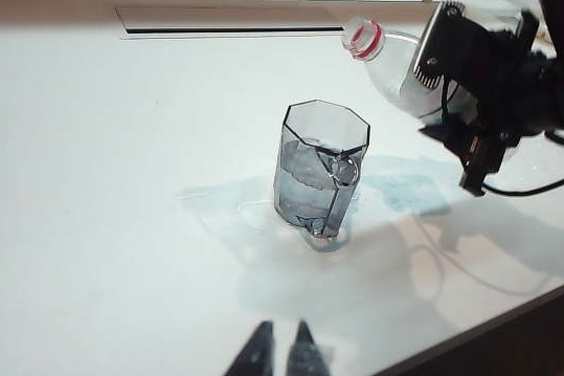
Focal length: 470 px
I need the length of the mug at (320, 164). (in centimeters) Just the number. 12.4
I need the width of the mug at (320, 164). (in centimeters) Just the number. 7.7
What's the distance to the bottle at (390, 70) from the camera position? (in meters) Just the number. 0.415
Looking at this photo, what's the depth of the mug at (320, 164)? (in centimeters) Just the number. 40.1
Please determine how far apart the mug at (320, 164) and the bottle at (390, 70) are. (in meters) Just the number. 0.103
